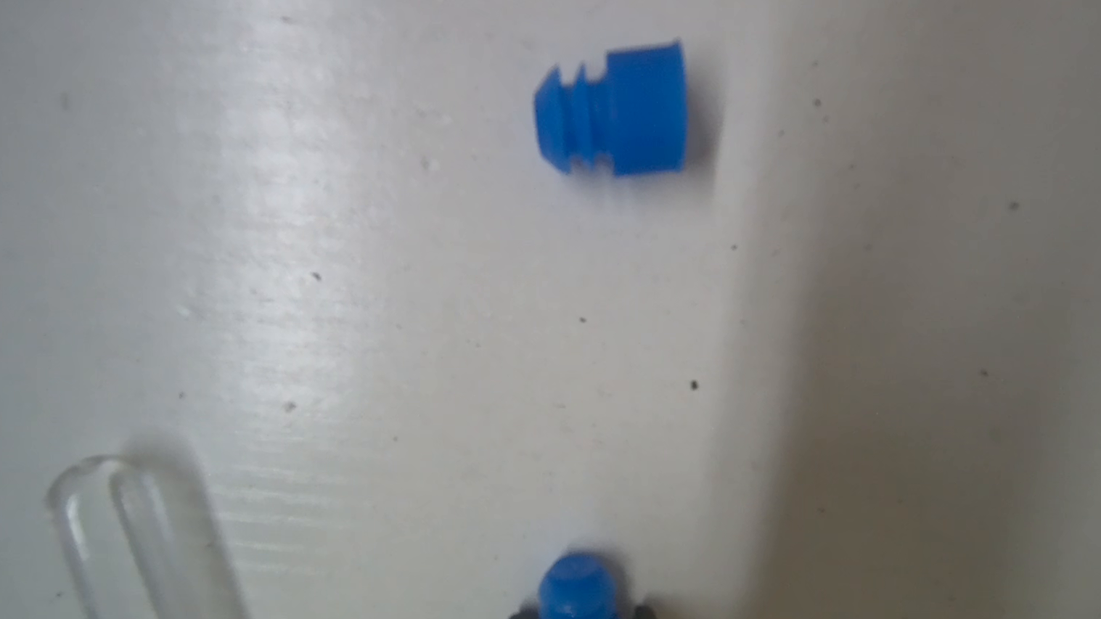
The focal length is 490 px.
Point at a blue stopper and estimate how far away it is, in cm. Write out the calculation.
Location: (620, 115)
Edges: (536, 118), (686, 105)
Size in pixels = sqrt((686 - 536)^2 + (118 - 105)^2) = 151 px
True size: about 2.1 cm
Distance from the camera = focal length * true size / size in pixels = 490 * 2.1 / 151 = 6.8 cm
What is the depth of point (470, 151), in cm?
7.9
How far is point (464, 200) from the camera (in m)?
0.080
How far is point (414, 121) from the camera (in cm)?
7.7
